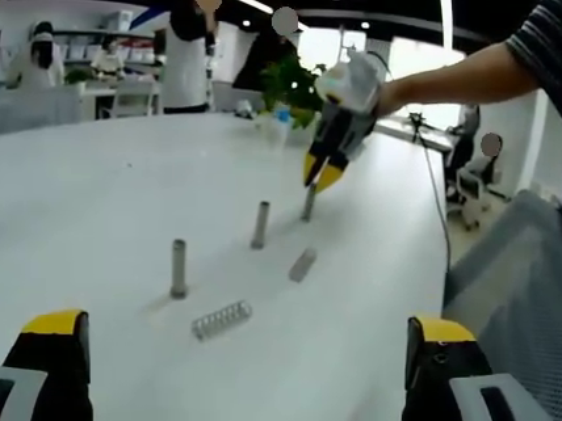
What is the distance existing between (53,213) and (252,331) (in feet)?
1.042

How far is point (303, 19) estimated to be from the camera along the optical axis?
4.765 meters

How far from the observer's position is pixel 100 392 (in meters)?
0.128

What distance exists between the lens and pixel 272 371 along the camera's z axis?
18.5 centimetres

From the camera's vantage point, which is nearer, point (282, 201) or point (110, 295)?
point (110, 295)

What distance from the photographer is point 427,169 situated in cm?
102.8

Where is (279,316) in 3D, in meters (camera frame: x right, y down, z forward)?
(0.000, 0.097, 0.241)

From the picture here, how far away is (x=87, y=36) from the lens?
322.7cm

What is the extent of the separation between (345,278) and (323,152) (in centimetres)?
18.3

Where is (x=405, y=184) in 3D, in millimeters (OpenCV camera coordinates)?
(360, -70, 748)

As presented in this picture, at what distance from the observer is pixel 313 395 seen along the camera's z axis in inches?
6.69

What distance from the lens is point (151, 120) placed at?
1049 millimetres

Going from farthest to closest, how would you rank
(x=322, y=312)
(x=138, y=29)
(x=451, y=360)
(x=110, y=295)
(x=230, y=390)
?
(x=138, y=29), (x=322, y=312), (x=110, y=295), (x=230, y=390), (x=451, y=360)

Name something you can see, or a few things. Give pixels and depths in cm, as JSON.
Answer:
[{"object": "table", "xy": [37, 219], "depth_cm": 27.0}]

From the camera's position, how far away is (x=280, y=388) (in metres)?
0.172

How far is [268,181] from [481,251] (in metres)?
0.412

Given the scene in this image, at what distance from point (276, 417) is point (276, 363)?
48 millimetres

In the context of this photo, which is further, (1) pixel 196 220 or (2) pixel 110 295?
(1) pixel 196 220
